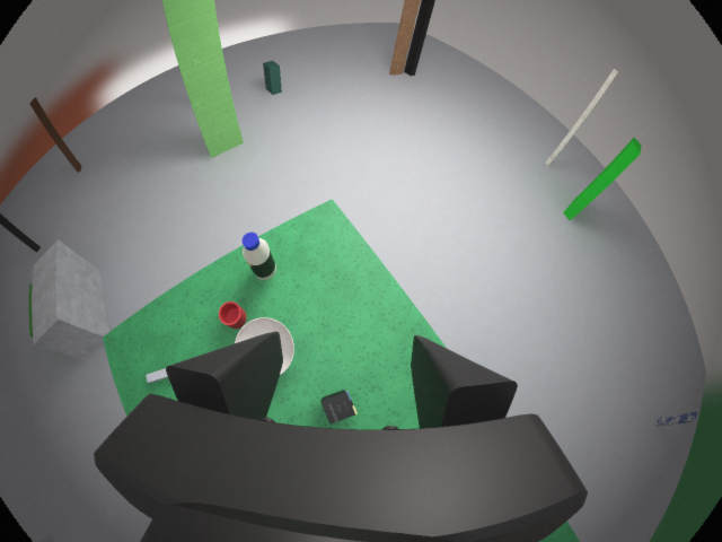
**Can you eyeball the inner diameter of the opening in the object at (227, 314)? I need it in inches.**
Around 1.6 inches.

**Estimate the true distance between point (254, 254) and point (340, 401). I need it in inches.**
Around 11.1 inches.

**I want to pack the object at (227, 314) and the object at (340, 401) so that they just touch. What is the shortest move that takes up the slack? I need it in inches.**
Around 8.1 inches.

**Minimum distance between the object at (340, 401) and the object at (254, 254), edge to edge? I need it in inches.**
Around 10.2 inches.

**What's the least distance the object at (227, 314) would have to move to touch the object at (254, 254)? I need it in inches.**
Around 2.8 inches.

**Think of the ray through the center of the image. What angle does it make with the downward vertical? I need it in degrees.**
Around 25 degrees.

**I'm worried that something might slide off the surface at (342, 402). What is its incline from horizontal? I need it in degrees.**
Around 0 degrees.

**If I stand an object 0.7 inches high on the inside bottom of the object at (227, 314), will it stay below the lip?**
Yes.

